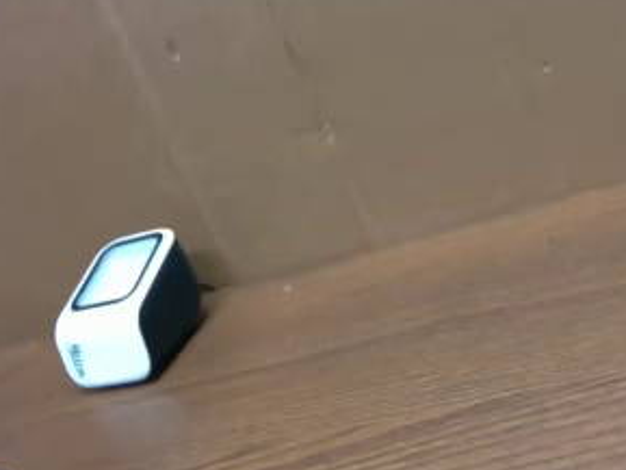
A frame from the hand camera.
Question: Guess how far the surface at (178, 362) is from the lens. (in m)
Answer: Looks like 0.606 metres.

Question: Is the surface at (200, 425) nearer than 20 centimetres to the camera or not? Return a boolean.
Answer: False

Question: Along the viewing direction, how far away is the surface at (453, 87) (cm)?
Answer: The surface at (453, 87) sits about 58.0 centimetres away.

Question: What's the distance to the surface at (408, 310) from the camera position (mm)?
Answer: 529 millimetres.

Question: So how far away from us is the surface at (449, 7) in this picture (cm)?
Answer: It's about 55.3 centimetres away.

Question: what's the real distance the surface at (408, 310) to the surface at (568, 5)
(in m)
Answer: Looks like 0.267 metres.

